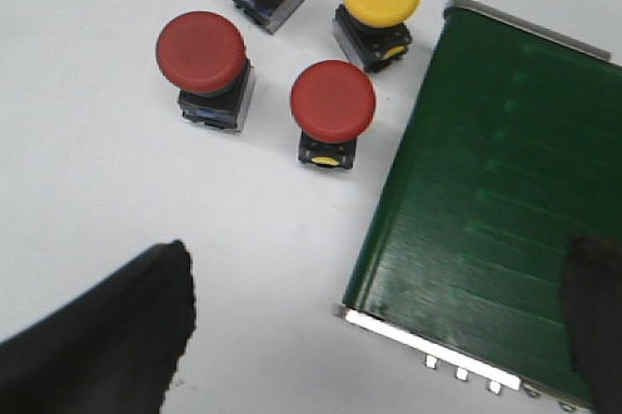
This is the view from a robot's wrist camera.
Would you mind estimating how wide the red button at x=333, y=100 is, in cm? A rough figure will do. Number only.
4
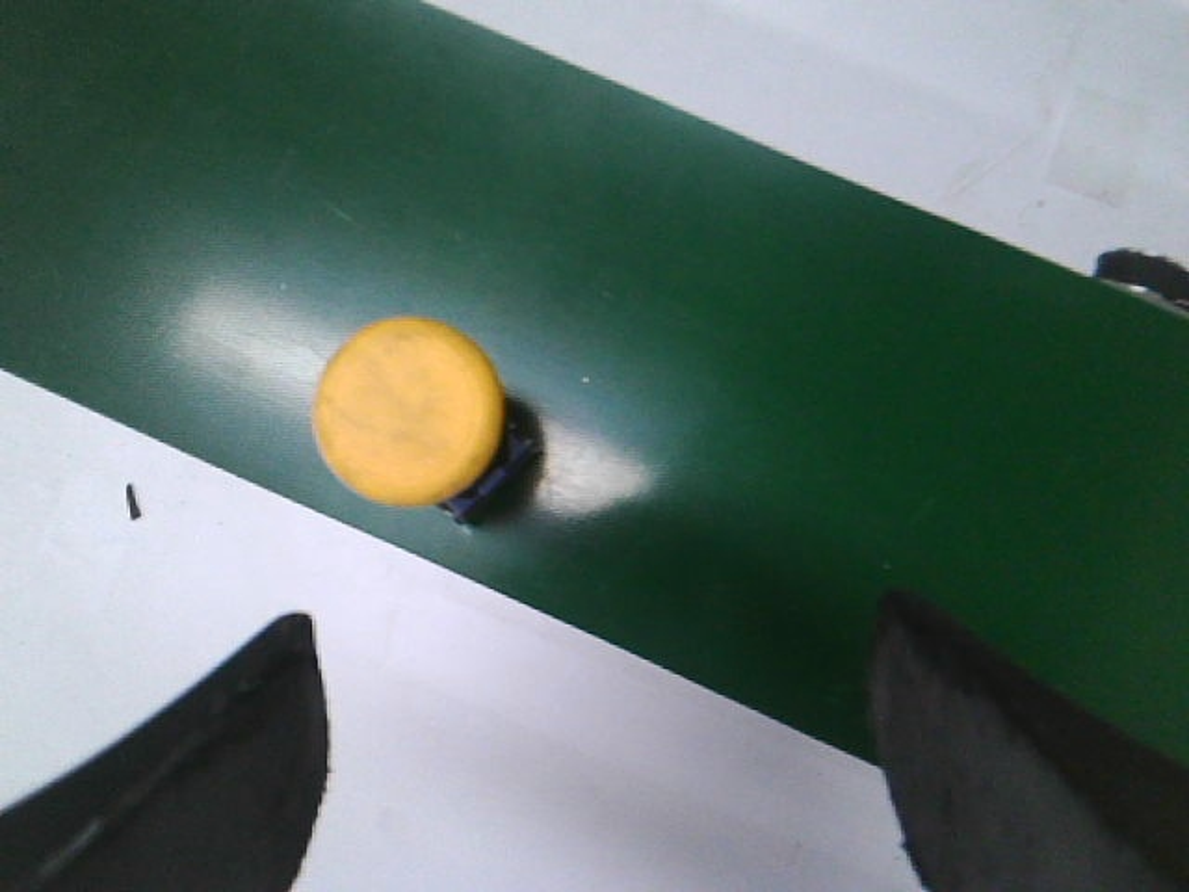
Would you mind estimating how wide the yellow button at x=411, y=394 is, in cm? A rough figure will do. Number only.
4
